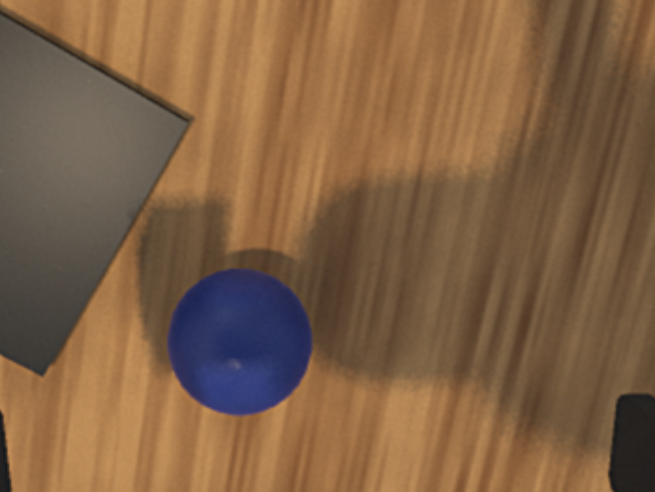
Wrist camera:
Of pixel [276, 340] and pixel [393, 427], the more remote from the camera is pixel [393, 427].
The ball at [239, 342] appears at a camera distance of 17.1 centimeters.
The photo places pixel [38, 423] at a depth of 20.8 centimeters.
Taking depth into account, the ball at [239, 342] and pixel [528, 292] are 9.2 centimeters apart.
